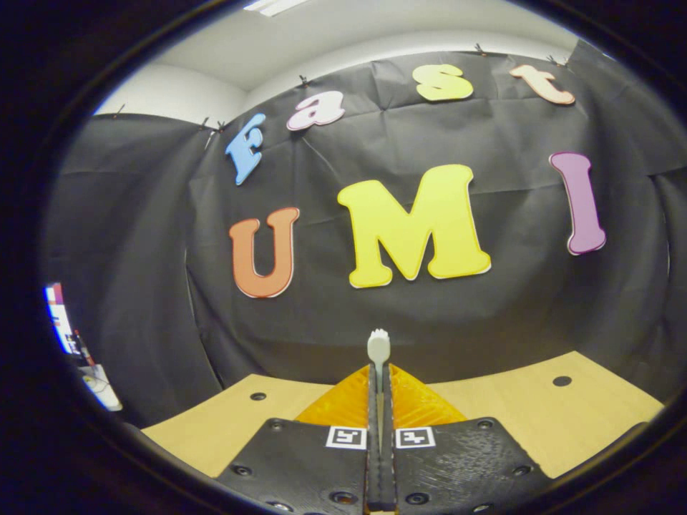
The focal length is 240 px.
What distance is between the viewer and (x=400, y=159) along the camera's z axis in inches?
22.51

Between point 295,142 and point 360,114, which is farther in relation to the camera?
point 295,142

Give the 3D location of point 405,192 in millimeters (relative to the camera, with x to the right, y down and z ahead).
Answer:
(156, -196, 562)

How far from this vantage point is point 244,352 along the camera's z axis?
0.760 metres

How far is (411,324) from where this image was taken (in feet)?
1.746

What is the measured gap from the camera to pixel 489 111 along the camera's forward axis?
0.453m

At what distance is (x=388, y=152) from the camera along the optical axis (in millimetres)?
588

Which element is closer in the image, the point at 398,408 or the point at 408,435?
the point at 408,435

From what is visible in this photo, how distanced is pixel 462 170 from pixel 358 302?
48.3 cm

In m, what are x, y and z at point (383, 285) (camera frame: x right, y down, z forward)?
(0.100, 0.080, 0.576)

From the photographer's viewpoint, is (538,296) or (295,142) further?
(295,142)

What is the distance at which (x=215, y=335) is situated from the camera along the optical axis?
2.692ft

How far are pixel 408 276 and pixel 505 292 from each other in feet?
0.821

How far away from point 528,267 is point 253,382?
963 mm

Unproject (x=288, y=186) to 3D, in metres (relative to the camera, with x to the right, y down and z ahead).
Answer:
(-0.197, -0.273, 0.736)

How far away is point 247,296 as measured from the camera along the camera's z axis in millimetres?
758

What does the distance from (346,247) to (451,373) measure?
0.496m

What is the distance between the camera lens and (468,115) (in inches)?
19.13

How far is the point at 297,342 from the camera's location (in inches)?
25.95

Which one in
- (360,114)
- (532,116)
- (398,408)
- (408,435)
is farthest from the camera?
(360,114)

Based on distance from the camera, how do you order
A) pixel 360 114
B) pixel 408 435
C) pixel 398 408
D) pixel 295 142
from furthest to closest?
pixel 295 142
pixel 360 114
pixel 398 408
pixel 408 435

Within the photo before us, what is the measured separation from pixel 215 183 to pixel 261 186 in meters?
0.335

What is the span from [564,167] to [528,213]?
0.192 m
